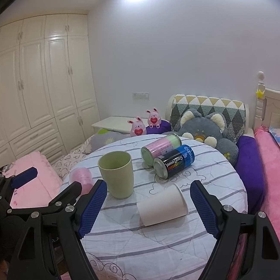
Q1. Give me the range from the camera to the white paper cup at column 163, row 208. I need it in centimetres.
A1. The depth is 21.1 cm.

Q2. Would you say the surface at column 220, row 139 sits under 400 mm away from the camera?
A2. No

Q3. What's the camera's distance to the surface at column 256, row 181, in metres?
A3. Estimated at 0.404 m.

